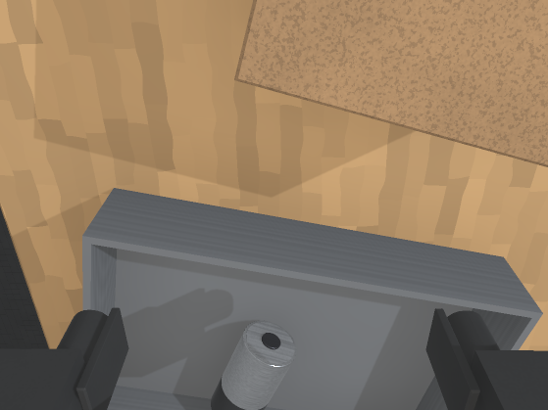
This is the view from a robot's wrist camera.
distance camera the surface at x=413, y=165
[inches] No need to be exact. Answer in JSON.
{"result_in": 7}
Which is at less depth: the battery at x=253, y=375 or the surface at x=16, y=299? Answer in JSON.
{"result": "battery at x=253, y=375"}
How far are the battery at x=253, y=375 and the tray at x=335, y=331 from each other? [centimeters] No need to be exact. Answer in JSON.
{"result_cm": 5}
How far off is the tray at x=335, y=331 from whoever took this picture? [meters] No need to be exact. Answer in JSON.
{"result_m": 0.22}
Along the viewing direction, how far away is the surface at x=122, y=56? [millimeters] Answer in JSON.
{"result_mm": 162}
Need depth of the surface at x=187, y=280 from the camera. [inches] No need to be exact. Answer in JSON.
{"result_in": 8}
